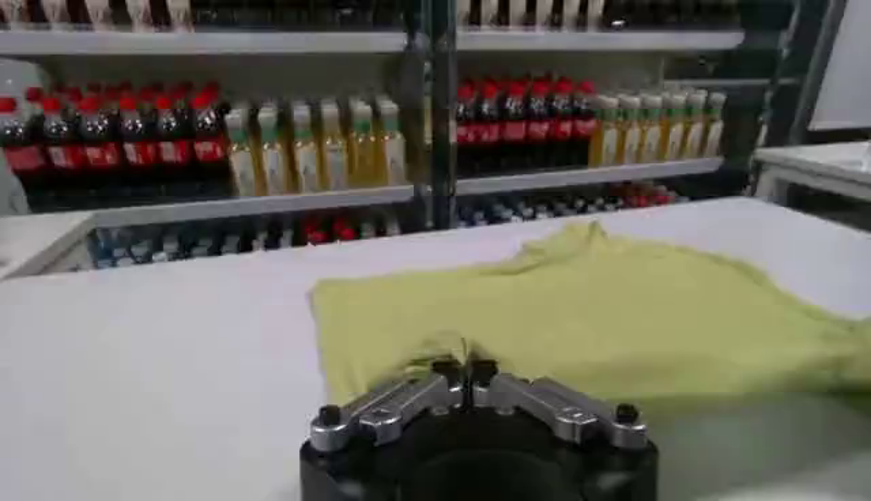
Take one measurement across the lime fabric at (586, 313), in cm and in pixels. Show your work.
Real size ≈ 54.7 cm
Endpoints: (314, 311), (836, 316)
Size in the image = √((836 - 314)² + (316 - 311)²) = 522 px
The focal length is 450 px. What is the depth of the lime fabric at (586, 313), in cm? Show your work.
Depth = focal length × real size / size in the image = 450 × 54.7 / 522 = 47.2 cm
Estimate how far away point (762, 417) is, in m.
0.337
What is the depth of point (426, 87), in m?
1.006
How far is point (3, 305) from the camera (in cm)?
49.5
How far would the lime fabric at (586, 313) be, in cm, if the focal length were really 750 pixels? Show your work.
Depth = focal length × real size / size in the image = 750 × 54.7 / 522 = 78.6 cm
